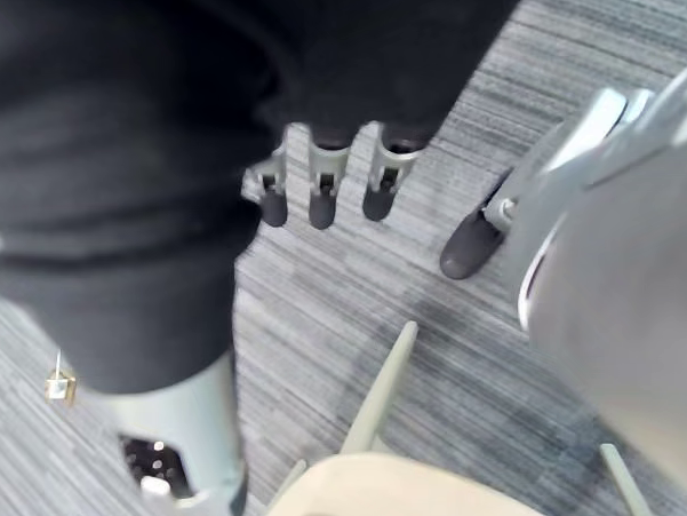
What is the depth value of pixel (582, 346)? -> Approximately 156 mm.
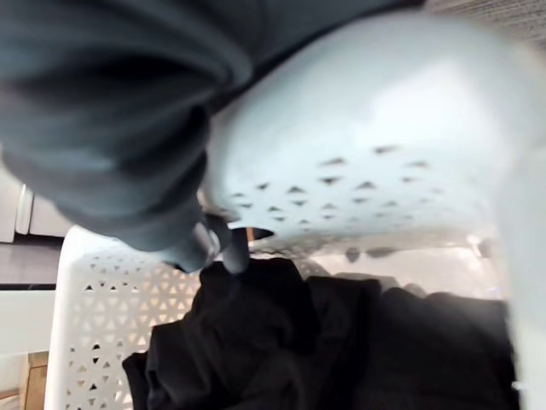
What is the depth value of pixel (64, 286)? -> Approximately 227 mm.
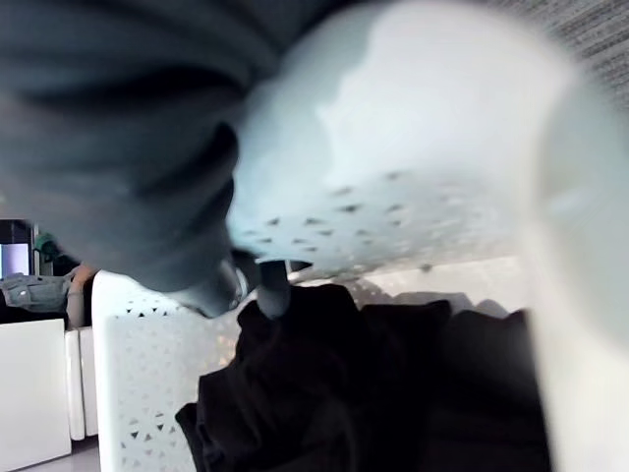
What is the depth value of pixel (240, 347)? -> Approximately 205 mm.
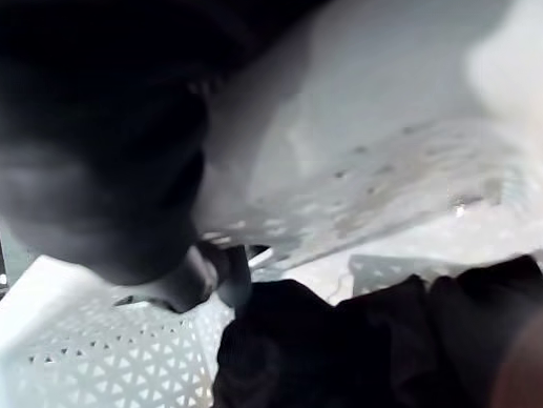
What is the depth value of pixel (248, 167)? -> Approximately 76 mm.
